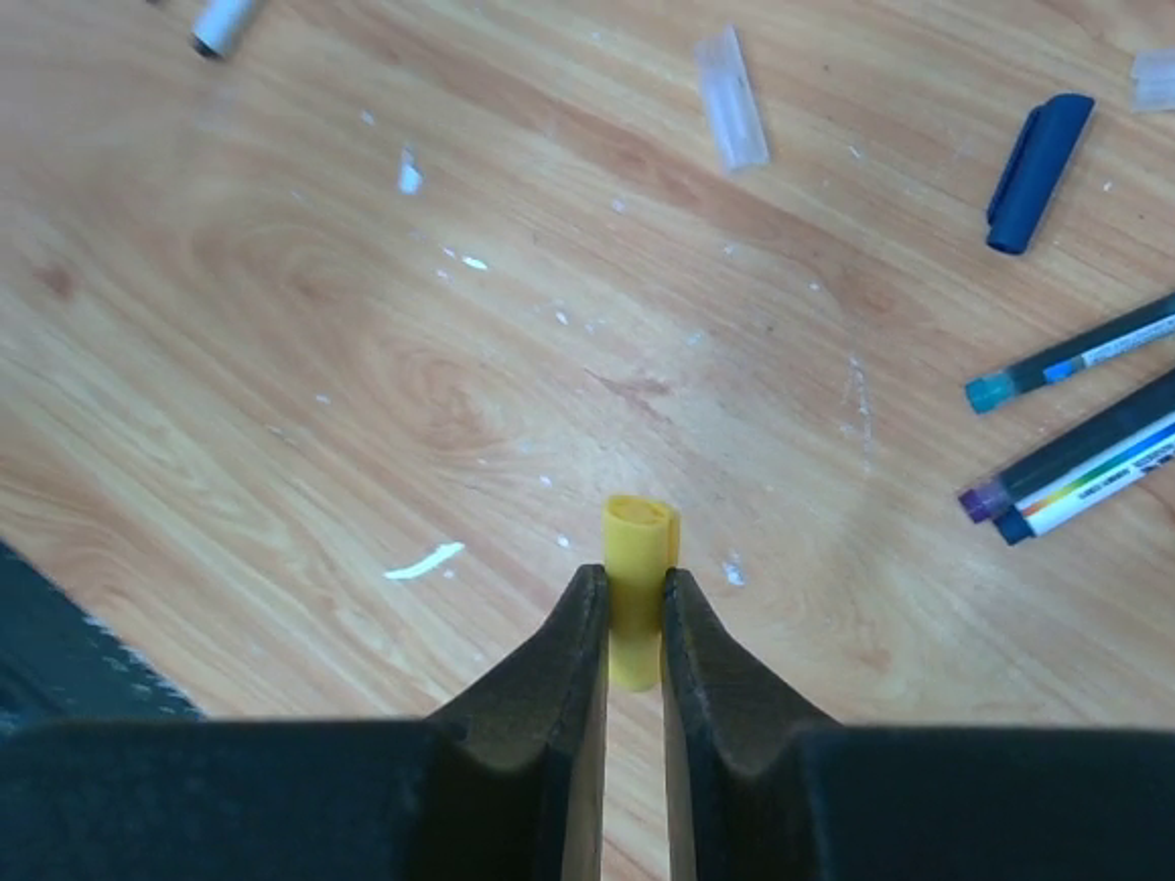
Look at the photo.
### Let's figure out how wide the blue cap at x=1052, y=126 is.
0.5 inches.

### Quick question, how long is the blue cap at x=1052, y=126?
1.7 inches.

### What's the range from the camera to the blue cap at x=1052, y=126?
8.2 inches.

### Give the depth of the yellow-capped pen at x=642, y=528 relative to the camera.
5.3 inches.

